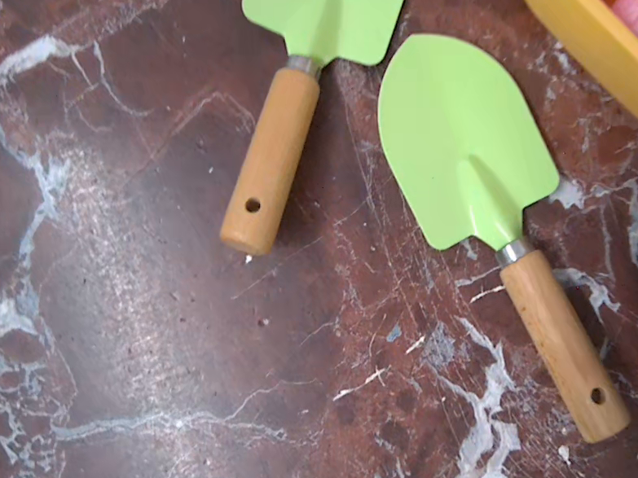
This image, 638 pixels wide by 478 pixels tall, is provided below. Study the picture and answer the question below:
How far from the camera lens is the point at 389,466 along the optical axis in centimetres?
26.4

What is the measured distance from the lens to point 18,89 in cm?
29.8

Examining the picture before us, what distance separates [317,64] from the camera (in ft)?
0.88

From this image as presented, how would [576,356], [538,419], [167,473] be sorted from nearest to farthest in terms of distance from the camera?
[576,356]
[538,419]
[167,473]

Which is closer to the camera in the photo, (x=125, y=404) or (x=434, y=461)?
(x=434, y=461)

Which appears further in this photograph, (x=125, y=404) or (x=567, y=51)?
(x=125, y=404)

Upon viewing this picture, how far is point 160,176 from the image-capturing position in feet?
0.94

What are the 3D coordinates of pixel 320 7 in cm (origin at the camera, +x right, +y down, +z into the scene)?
(0.3, -10.7, 27.2)

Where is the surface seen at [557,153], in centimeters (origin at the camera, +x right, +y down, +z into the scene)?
(12.1, -4.0, 25.8)

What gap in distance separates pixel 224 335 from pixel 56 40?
159mm

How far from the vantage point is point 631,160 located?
0.25m

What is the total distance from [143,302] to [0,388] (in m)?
0.07

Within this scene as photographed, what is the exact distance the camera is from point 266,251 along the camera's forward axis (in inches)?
9.62

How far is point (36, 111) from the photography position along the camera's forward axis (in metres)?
0.30

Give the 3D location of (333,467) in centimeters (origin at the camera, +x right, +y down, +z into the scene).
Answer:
(1.0, 10.0, 26.7)

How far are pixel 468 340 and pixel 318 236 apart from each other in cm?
8.7

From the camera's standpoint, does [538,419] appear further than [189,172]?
No

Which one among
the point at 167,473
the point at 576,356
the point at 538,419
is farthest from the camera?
the point at 167,473

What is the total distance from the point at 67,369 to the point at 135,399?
0.03m

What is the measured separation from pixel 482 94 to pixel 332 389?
0.499 feet

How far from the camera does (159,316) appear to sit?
283mm

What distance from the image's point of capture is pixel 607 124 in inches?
10.03

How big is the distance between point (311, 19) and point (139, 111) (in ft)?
0.31
